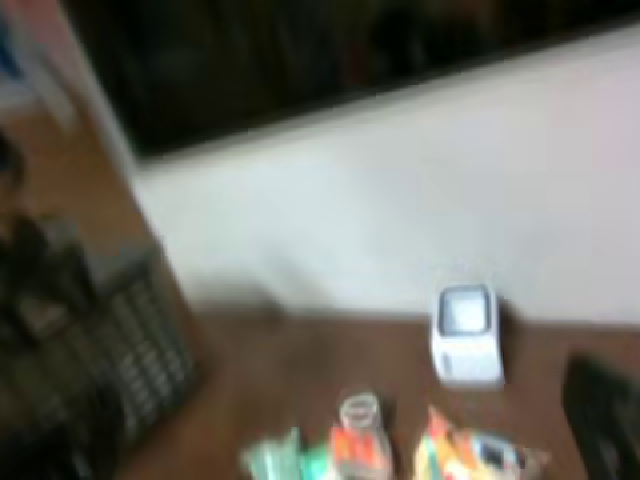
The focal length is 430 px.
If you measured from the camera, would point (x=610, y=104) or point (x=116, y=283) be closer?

point (x=610, y=104)

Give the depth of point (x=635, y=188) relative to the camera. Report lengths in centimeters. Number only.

49.2

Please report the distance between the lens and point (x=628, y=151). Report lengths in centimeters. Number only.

47.8

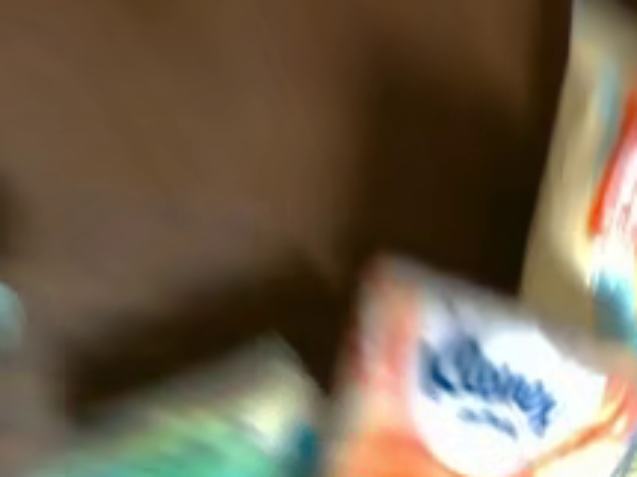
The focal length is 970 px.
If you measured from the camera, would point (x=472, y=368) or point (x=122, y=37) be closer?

point (x=472, y=368)

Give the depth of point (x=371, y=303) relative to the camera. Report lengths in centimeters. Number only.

15.2

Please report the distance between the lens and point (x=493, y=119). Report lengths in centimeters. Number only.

20.8

